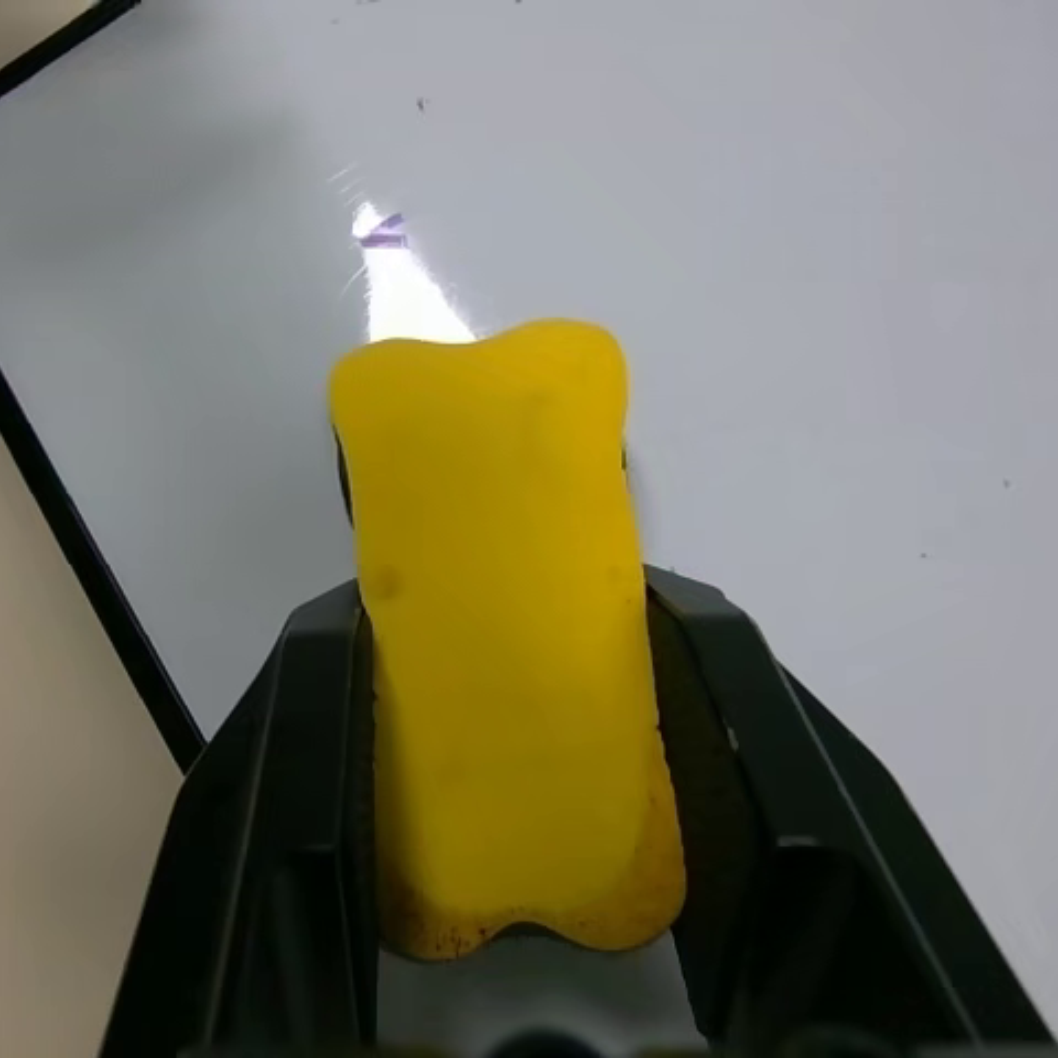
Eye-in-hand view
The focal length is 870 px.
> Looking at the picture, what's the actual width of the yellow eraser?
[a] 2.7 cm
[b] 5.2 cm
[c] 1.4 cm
a
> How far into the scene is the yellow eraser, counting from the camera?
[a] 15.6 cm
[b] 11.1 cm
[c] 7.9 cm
c
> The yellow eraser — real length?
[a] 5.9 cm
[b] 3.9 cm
a
